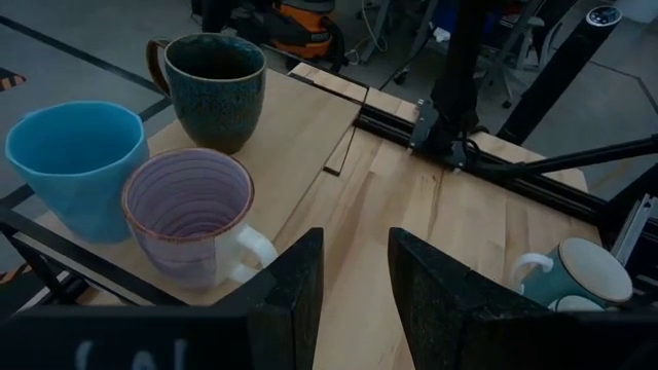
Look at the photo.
tool tip to the blue mug at pixel <76, 148>: 28.7cm
